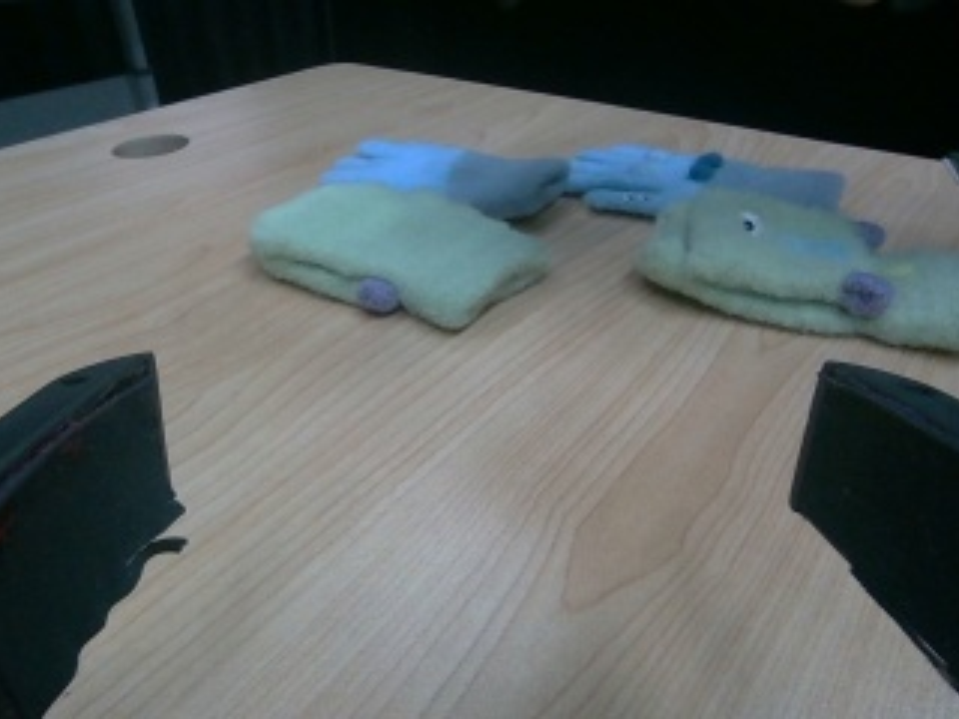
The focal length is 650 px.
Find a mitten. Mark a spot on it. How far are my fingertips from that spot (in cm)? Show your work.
Where the fingertips would meet: pixel (475, 403), depth: about 11.4 cm
Mitten: pixel (379, 247), depth: about 25.1 cm
Forward = object depth - fingertip depth = 25.1 - 11.4 = 13.7 cm
Right of the fingertips: about -2.5 cm
Down from the fingertips: about -5.1 cm
Straight-line distance = sqrt(forward^2 + right^2 + down^2) = sqrt(13.7^2 + (-2.5)^2 + (-5.1)^2) = 14.8 cm
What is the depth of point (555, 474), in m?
0.177
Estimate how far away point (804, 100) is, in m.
0.476
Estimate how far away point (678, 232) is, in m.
0.243
